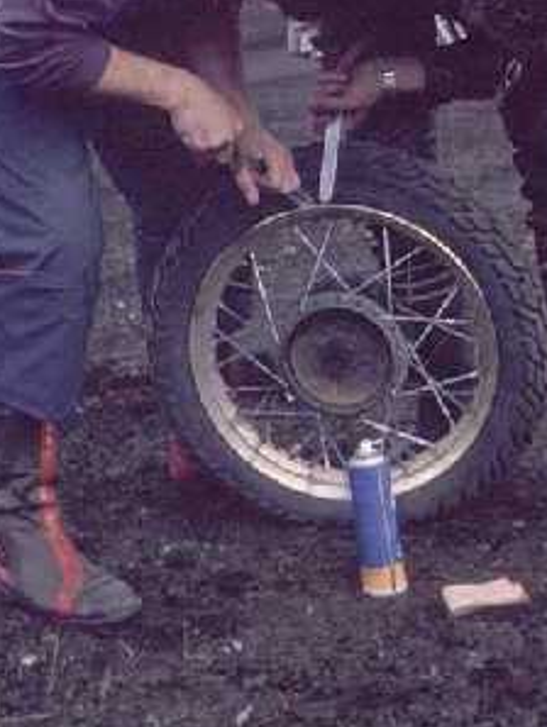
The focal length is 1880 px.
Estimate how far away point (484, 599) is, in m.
3.703
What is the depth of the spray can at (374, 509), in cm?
381.8
